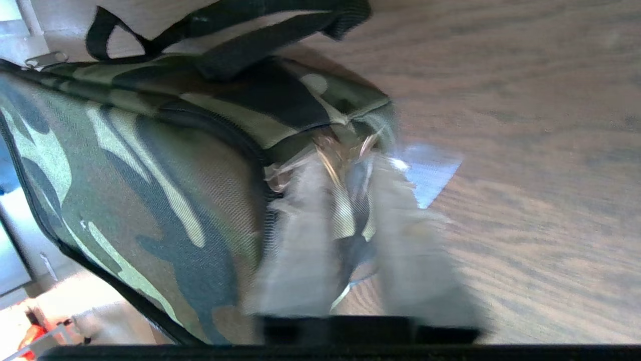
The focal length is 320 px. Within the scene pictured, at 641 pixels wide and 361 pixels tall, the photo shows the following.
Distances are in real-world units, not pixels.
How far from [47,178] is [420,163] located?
32.2 cm

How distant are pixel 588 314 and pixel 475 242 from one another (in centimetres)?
9.0

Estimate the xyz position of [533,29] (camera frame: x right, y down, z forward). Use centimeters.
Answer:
(13.2, -9.6, 19.9)

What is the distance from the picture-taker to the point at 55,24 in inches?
22.40

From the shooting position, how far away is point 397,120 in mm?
272

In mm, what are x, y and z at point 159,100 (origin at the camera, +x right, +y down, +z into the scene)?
(-82, -42, 163)

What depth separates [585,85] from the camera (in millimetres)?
195

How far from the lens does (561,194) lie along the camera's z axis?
0.222 metres

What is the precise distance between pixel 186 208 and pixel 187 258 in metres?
0.040

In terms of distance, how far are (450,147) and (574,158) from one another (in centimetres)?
7.9

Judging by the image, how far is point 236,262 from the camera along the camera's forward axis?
0.525 ft

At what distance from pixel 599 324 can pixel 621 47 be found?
0.631 ft

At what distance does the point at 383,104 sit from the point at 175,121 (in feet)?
0.496

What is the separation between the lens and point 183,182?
16.0cm

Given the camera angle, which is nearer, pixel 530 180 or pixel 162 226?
pixel 162 226

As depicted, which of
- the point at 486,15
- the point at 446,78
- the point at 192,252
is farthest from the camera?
the point at 446,78

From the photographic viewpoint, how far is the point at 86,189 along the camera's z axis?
237mm

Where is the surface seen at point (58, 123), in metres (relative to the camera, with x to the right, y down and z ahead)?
(-0.183, -0.042, 0.222)

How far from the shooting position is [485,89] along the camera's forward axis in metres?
0.226

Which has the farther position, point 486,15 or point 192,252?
point 486,15

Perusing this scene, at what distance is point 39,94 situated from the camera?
224 millimetres

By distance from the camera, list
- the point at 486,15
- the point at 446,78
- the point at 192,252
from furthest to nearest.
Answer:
the point at 446,78
the point at 486,15
the point at 192,252
